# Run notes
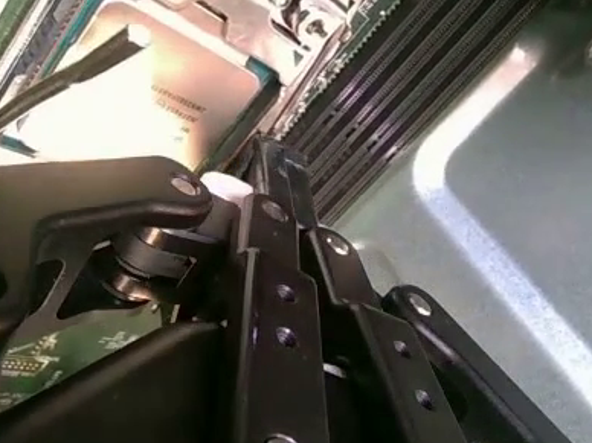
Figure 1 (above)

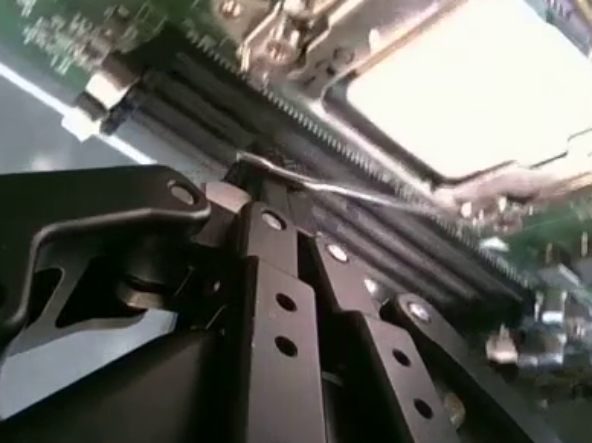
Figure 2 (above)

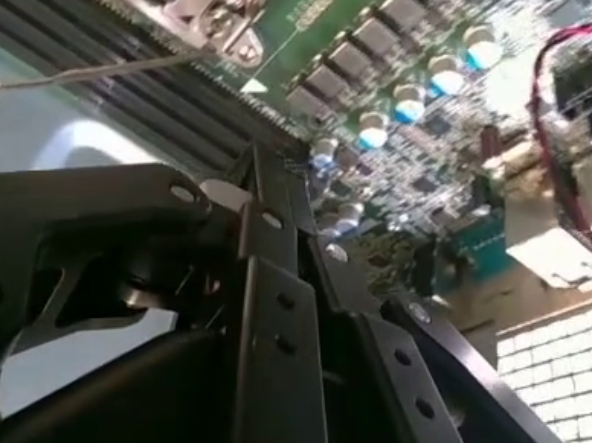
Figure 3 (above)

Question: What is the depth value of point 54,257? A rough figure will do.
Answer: ~3 inches

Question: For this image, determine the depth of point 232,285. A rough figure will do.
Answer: ~4 inches

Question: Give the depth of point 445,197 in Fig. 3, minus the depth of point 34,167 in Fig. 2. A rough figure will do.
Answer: 2 inches

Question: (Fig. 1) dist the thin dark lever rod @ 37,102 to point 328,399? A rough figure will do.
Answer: ~3 inches

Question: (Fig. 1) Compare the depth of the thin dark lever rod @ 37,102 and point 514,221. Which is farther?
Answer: point 514,221

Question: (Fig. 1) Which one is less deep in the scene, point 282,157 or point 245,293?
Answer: point 245,293

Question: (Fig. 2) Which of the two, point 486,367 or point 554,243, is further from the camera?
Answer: point 554,243

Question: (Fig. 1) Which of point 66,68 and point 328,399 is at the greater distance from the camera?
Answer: point 66,68

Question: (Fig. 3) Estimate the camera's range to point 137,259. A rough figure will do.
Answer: ~4 inches

